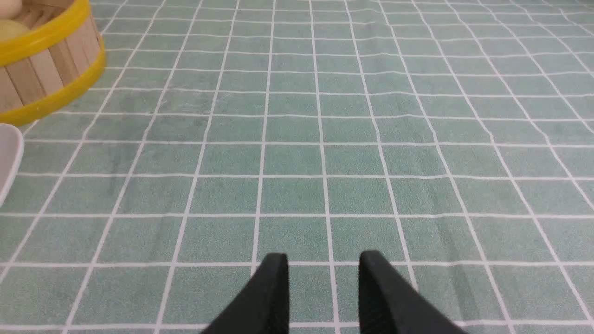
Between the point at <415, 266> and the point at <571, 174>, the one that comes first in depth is the point at <415, 266>.
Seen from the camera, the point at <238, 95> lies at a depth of 39.9 centimetres.
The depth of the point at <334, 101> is 39.7 centimetres.
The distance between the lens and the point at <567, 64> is 46.8 centimetres.
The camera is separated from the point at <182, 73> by 42.6 centimetres.
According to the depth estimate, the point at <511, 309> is 24.2 centimetres from the camera.
